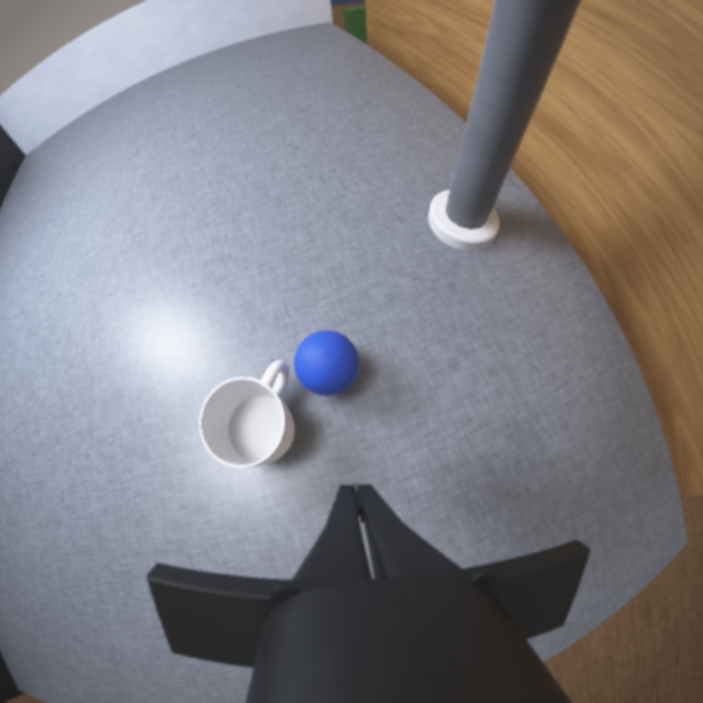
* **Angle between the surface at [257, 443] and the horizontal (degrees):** 0
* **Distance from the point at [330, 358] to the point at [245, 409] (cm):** 11.0
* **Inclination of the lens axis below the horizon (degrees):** 71
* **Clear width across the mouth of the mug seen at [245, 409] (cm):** 7.3
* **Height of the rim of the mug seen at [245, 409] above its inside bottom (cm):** 5.6
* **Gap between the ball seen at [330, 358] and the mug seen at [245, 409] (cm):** 0.5
